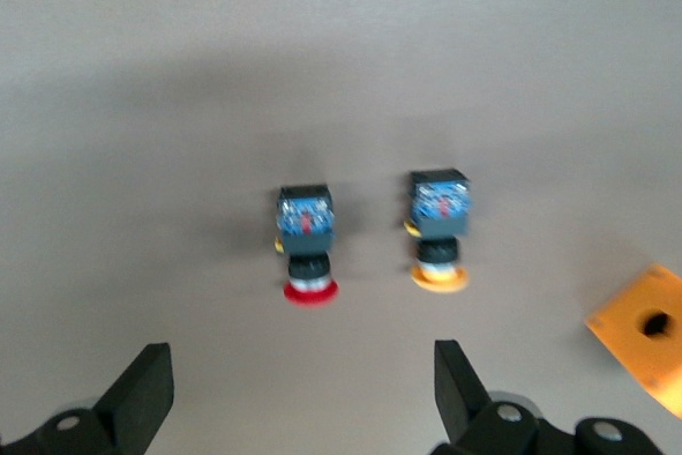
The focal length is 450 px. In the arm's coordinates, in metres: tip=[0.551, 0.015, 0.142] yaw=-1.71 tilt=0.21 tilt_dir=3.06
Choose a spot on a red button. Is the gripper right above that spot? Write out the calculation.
Red button: pixel (307, 243)
Spot straight below the gripper: (310, 217)
Error right in the image ~ -0.003 m
Error up in the image ~ -0.018 m
Image right, in the arm's axes = (cos(yaw), sin(yaw)) = (cos(-1.71), sin(-1.71)) = (-0.139, -0.990)
Image up, in the arm's axes = (-sin(yaw), cos(yaw)) = (0.990, -0.139)
Move = error right * image right + error up * image up = -0.003 * (-0.139, -0.990) + (-0.018) * (0.990, -0.139) = (-0.017, 0.005) m
New position = tip + move = (0.551, 0.015) + (-0.017, 0.005) = (0.534, 0.020) m
Distance to move = sqrt((-0.017)**2 + 0.005**2) = 0.018 m
Lined up (within 0.02 m)? 0.018 < 0.02, so yes
